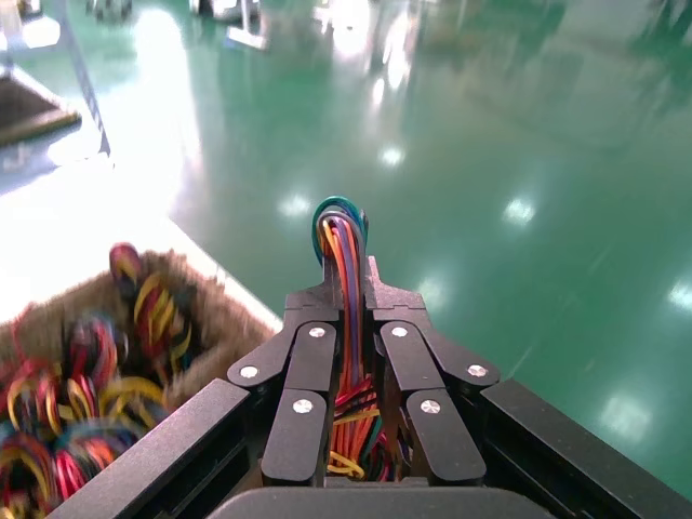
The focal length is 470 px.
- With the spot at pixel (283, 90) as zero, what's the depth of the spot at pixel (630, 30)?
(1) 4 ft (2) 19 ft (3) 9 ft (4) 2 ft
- (4) 2 ft
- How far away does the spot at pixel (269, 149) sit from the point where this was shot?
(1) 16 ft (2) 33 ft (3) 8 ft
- (3) 8 ft
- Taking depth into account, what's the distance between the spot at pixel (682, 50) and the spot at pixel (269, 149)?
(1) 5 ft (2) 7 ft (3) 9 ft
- (3) 9 ft
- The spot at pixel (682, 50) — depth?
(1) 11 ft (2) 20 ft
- (1) 11 ft
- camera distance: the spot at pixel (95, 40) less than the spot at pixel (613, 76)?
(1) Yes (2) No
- (2) No
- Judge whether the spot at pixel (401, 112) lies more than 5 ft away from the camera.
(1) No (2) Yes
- (2) Yes
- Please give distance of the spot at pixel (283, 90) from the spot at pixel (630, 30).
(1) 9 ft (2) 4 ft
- (1) 9 ft
